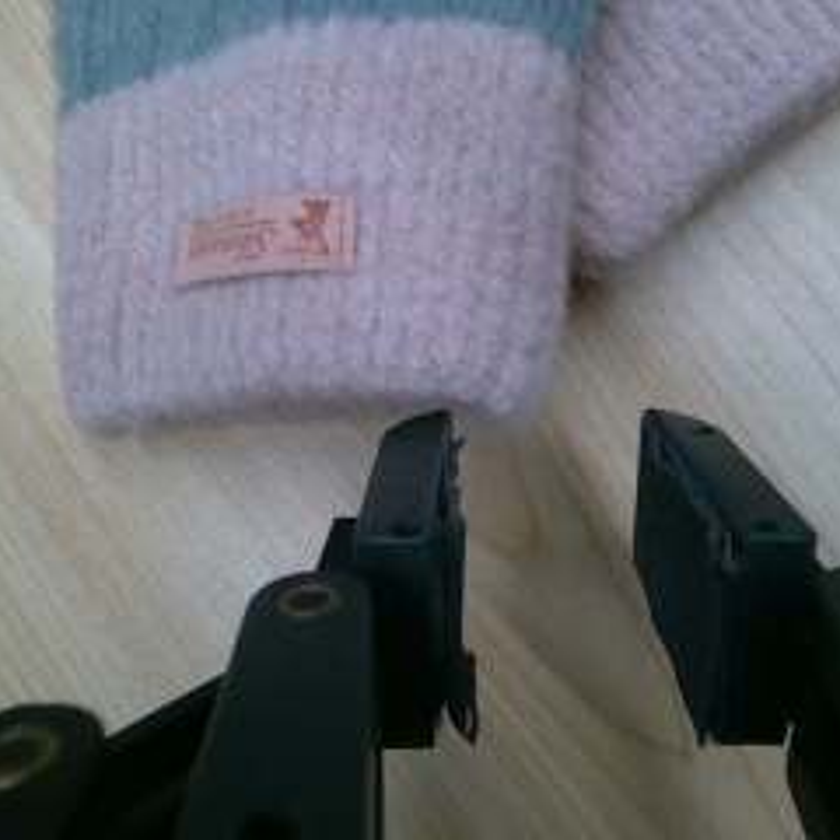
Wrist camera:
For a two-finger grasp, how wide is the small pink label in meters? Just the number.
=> 0.010
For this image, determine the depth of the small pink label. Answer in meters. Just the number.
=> 0.100
